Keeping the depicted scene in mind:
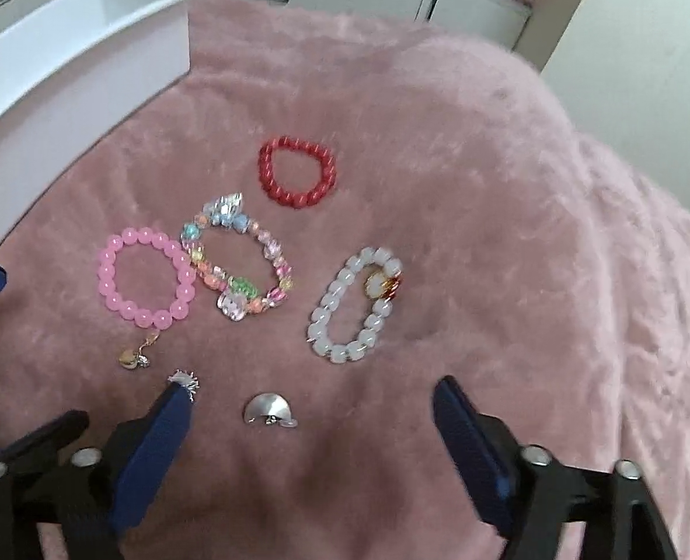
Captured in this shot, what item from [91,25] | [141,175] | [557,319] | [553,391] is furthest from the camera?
[91,25]

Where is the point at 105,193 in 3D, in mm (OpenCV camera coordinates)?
(-177, -66, 219)

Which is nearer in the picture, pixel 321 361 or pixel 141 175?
pixel 321 361

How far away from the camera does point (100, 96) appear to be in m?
0.210

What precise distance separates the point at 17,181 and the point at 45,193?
0.113 feet

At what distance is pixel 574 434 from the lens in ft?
0.515

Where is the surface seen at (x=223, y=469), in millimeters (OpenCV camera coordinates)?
(-62, 100, 162)

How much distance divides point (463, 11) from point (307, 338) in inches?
51.48

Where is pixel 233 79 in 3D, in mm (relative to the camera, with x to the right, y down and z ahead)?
(-102, -193, 292)

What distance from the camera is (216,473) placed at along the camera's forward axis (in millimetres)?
160

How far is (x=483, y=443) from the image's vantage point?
7.8 cm

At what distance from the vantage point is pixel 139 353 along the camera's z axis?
18.2 centimetres

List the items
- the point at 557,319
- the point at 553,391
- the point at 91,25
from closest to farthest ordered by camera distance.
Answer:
the point at 553,391 → the point at 557,319 → the point at 91,25

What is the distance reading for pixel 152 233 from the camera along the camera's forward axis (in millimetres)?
221

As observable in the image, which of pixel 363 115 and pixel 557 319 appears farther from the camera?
pixel 363 115

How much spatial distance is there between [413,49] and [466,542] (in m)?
0.426

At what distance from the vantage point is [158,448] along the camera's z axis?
0.260 ft

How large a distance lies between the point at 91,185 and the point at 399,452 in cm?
27.7

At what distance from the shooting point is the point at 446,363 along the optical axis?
183mm

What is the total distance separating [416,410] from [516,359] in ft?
0.204

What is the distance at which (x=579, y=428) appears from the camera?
0.159 m

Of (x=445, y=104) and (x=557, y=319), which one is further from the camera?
(x=445, y=104)

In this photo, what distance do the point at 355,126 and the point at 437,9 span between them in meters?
1.125
